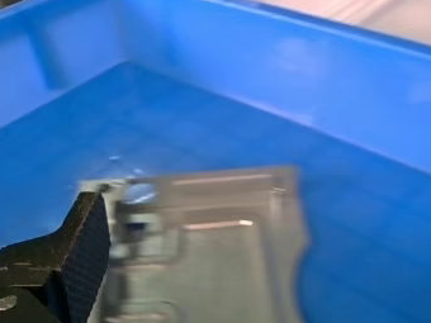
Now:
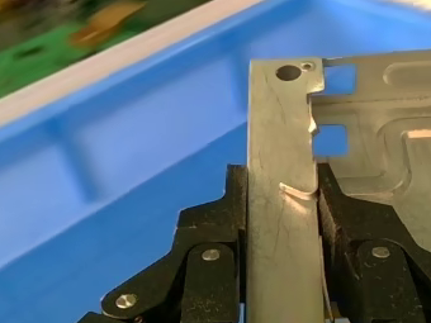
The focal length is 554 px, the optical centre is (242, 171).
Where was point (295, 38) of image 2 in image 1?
[99, 21]
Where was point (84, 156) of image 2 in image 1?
out of view
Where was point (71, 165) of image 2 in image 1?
out of view
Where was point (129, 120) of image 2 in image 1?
out of view
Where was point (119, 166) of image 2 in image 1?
out of view
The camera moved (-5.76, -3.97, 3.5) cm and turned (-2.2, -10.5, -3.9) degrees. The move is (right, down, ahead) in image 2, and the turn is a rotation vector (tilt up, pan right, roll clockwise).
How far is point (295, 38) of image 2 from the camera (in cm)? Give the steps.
Same point in image 1: (99, 21)
Lens distortion: small
With the camera's turn undone = (99, 21) rotated by (2.2, 10.5, 3.9) degrees = (213, -3)
Shift in x = 213 − 295 = -82 px
Pixels from centre = 213 − 242 = -29 px
Depth = (focal length × move right − pixels from centre × move ahead) ÷ shift = (554 × (-5.76) − (-29) × 3.5) ÷ (-82) = (-3191.04 − (-101.5)) ÷ (-82) = -3089.54 ÷ (-82) = 37.7 cm
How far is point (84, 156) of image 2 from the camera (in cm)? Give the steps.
Same point in image 1: out of view, so can't triangulate
Estimated depth ≈ 31.2 cm
